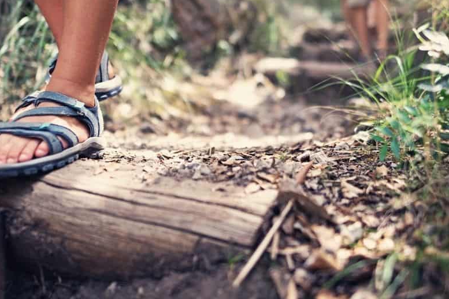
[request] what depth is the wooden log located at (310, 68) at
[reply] 16.4 feet
